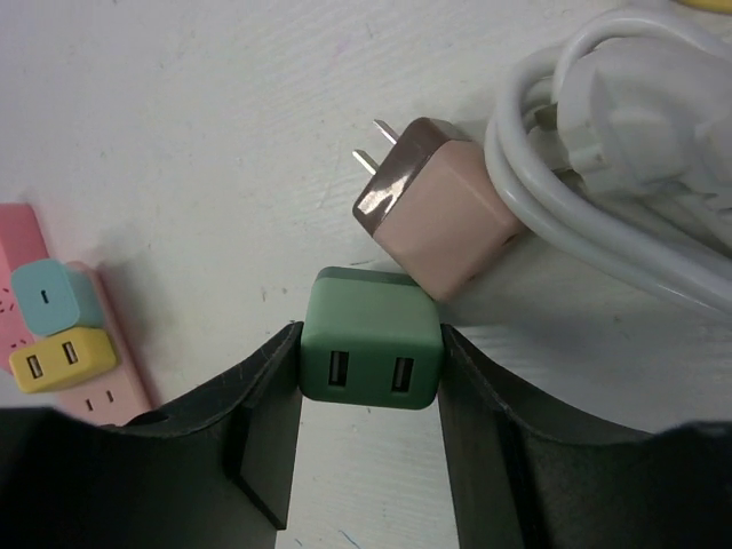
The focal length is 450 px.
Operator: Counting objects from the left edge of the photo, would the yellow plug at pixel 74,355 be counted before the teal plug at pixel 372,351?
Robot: yes
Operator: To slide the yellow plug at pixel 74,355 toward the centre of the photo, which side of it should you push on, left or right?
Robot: left
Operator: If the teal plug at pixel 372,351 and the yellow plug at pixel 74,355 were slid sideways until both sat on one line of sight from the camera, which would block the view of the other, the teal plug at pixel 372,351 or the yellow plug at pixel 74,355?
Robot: the teal plug
